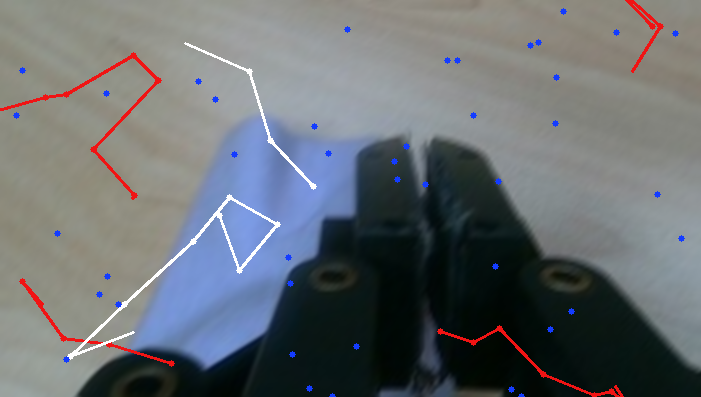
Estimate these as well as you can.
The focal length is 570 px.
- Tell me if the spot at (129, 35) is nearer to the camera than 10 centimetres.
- No.
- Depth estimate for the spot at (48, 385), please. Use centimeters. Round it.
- 17 centimetres.
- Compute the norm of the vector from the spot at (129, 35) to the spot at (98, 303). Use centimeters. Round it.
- 10 centimetres.
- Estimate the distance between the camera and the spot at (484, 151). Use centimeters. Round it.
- 17 centimetres.
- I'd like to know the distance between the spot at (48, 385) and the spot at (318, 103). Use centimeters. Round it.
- 12 centimetres.
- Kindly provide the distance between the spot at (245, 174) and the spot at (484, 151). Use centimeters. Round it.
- 7 centimetres.
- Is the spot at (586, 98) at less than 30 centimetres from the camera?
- Yes.
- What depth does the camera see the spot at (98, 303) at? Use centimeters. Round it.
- 18 centimetres.
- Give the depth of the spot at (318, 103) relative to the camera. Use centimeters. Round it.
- 19 centimetres.
